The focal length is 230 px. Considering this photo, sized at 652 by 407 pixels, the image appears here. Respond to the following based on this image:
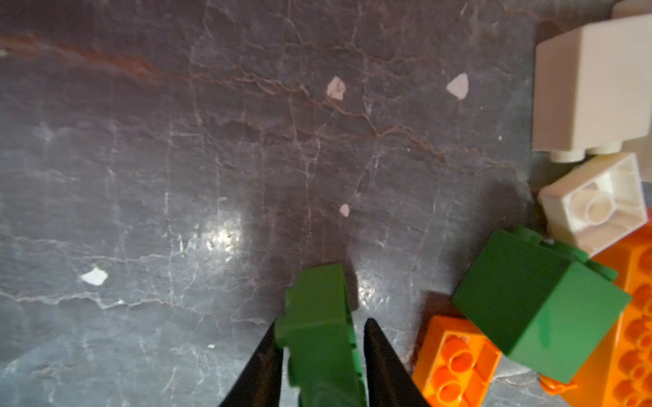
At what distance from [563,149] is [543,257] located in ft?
0.128

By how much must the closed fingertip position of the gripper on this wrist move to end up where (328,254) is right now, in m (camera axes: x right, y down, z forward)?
(0.002, -0.029, 0.003)

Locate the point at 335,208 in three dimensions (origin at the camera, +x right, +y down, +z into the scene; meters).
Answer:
(0.005, 0.003, 0.094)

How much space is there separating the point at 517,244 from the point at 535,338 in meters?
0.032

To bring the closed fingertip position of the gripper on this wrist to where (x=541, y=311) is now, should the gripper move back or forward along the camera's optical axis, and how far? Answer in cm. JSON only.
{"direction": "back", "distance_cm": 1.8}

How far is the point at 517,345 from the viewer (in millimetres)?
80

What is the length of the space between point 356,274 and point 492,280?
0.056 metres

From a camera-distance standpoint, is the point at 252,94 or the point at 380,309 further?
the point at 380,309

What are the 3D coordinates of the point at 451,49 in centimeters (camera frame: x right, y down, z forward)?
(4.8, -5.4, 8.5)

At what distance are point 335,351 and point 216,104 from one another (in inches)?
3.46

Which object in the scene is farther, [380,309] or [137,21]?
[380,309]

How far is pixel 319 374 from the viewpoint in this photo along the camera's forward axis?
74 mm

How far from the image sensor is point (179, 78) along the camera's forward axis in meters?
0.078

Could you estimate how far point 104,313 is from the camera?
0.307 feet

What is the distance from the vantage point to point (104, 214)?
85 mm

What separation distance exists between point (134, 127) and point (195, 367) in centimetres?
9.8

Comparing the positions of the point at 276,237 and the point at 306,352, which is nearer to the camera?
the point at 306,352

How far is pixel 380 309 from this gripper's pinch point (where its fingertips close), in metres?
0.030

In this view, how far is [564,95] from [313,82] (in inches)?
3.56

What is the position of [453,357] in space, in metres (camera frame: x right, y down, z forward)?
(0.061, 0.068, 0.107)

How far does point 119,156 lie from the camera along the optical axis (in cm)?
8.2

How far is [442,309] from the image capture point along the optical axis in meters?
0.111

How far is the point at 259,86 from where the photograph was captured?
8.2 centimetres

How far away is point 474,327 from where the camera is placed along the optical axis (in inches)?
4.01

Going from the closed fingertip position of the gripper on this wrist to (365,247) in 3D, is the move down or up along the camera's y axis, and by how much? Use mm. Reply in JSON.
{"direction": "up", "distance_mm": 32}
